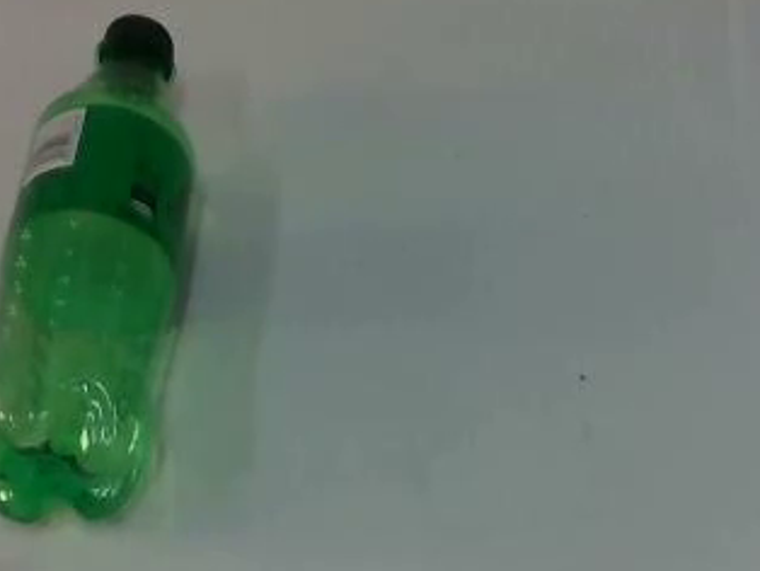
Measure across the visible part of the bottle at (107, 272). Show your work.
Real span ≈ 6.0 cm
Edges: (3, 256), (180, 283)
Span in the image = √((180 − 3)² + (283 − 256)²) = 179 px
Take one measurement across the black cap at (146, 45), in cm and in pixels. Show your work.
Real span ≈ 2.8 cm
Edges: (104, 34), (172, 52)
Span in the image = √((172 − 104)² + (52 − 34)²) = 70 px
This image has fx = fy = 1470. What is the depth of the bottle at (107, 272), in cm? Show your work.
Distance = focal length × real span / span in the image = 1470 × 6.0 / 179 = 49.3 cm
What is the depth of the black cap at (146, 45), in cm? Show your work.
Distance = focal length × real span / span in the image = 1470 × 2.8 / 70 = 58.8 cm
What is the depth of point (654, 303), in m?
0.552
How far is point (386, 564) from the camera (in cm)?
47.9
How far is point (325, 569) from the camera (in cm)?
47.9
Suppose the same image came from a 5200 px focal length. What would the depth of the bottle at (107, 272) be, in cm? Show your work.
Distance = focal length × real span / span in the image = 5200 × 6.0 / 179 = 174.3 cm
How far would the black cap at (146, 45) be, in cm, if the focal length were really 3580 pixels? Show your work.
Distance = focal length × real span / span in the image = 3580 × 2.8 / 70 = 143.2 cm
